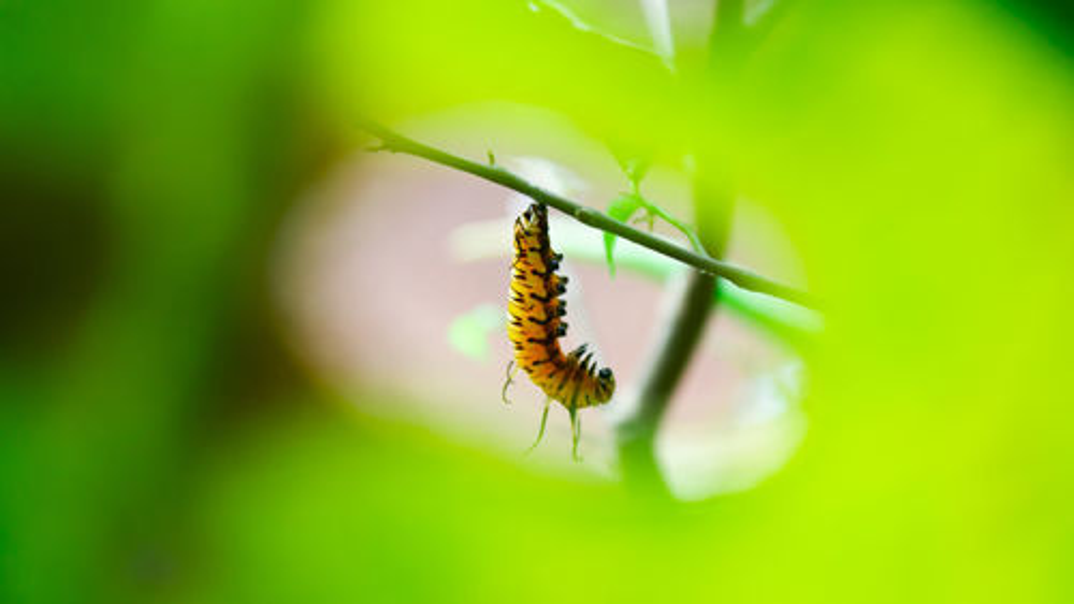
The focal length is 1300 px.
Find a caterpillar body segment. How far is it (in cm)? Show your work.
Position in the image: (548, 323)
Edges: (518, 218), (576, 454)
Apparent span = √((576 - 518)² + (454 - 218)²) = 243 px
Actual span ≈ 4.5 cm
Depth = focal length × actual span / apparent span = 1300 × 4.5 / 243 = 24.1 cm
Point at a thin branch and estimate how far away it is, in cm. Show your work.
Position in the image: (593, 218)
Edges: (366, 127), (817, 304)
Apparent span = √((817 - 366)² + (304 - 127)²) = 484 px
Actual span ≈ 7.0 cm
Depth = focal length × actual span / apparent span = 1300 × 7.0 / 484 = 18.8 cm
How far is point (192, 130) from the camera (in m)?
0.219
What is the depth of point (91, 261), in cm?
24.9
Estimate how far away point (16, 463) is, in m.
0.234
